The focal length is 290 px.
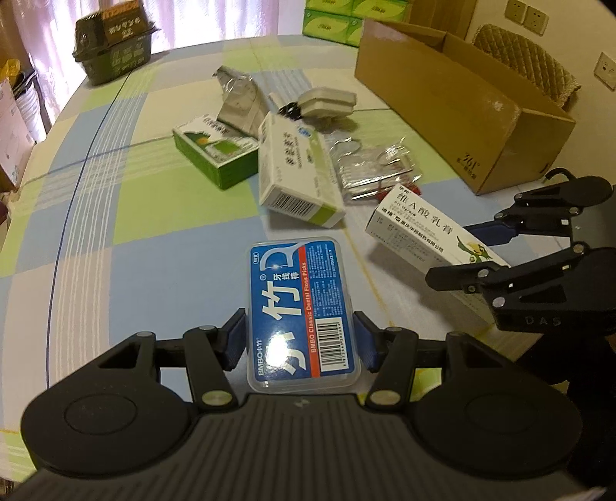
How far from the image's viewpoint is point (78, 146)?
316 mm

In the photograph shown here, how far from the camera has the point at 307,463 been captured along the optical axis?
41mm

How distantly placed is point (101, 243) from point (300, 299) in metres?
0.215

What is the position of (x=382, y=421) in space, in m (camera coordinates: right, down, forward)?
(0.017, 0.038, 0.052)

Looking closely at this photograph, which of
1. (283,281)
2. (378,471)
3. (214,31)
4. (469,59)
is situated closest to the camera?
(378,471)

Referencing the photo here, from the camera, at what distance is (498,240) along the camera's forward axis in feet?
0.579

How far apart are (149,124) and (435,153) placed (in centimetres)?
40.5

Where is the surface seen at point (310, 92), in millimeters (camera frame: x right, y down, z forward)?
(10, -187, 315)

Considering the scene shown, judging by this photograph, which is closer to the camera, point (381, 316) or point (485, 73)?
point (381, 316)

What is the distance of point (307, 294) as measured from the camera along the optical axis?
14.1cm

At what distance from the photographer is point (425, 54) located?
0.289 metres

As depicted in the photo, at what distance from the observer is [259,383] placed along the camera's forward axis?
0.395 feet

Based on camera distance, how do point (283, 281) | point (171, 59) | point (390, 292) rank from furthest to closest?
1. point (171, 59)
2. point (390, 292)
3. point (283, 281)

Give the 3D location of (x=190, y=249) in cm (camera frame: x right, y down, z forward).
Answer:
(-9.6, 0.2, 23.4)

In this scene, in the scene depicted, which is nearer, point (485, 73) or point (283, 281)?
point (283, 281)

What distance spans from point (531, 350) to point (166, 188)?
15.80 inches

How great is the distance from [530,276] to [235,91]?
1.073 ft

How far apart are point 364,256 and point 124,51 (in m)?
0.629

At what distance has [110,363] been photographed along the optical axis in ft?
0.231

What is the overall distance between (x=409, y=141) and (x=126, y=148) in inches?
15.07

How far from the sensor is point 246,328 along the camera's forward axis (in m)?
0.133

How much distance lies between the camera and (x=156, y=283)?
212mm

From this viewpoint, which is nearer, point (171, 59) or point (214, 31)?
point (171, 59)
